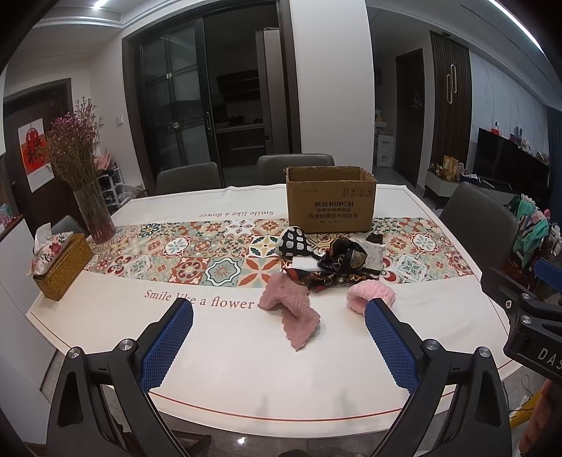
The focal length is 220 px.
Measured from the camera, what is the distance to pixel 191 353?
32.1 cm

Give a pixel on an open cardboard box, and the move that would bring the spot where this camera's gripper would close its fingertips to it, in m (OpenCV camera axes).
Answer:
[330, 200], offset (0.132, -0.131, 0.400)

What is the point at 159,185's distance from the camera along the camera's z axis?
1.00 meters

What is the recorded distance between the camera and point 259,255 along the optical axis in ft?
1.76

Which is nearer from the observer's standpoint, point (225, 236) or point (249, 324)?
point (249, 324)

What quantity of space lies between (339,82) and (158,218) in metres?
1.50

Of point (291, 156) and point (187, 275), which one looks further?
point (291, 156)

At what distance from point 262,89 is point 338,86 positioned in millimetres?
662

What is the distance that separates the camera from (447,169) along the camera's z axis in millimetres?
1891

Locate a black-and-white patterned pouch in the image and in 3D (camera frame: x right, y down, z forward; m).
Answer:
[295,243], at (0.039, 0.009, 0.499)

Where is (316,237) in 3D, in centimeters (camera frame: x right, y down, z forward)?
(10.2, -0.4, 57.9)

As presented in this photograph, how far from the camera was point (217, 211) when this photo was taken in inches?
29.93

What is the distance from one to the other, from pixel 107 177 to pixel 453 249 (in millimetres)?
2565

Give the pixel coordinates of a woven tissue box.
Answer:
(63, 264)

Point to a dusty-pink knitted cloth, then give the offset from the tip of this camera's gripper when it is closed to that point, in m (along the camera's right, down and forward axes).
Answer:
(290, 311), offset (0.022, 0.097, 0.248)

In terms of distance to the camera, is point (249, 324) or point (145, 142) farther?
point (145, 142)

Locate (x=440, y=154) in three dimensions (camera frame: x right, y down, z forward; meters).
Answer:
(2.069, -1.082, 2.033)

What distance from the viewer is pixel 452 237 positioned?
0.52 metres

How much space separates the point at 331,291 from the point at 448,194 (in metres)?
2.52

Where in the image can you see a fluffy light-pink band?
[369, 297]

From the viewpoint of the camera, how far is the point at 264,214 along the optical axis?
0.71 m

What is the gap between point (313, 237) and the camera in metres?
0.58
